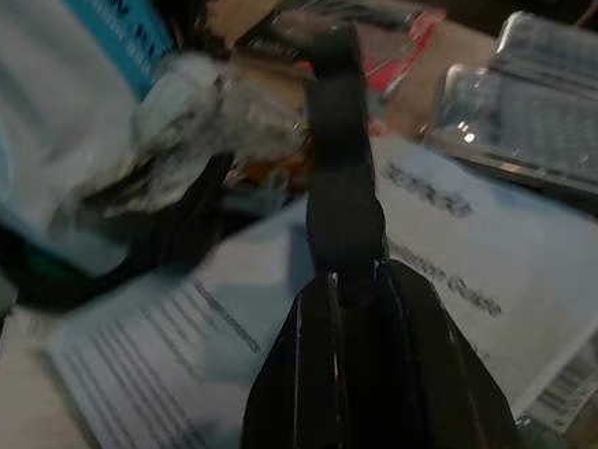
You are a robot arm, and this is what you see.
depth of point (301, 445) (centimeters): 6.4
lens-to-point (335, 266) distance (centimeters): 11.1
distance from camera to point (330, 407) (centimeters): 6.7
distance point (382, 296) to point (301, 445) (centimeters): 3.3
distance from camera to point (478, 370) (centimeters): 7.5
point (382, 296) observed depth (centimeters): 9.1
lens-to-point (361, 286) distance (centimeters): 10.3
d(point (405, 326), point (330, 407)) (centimeters): 1.6
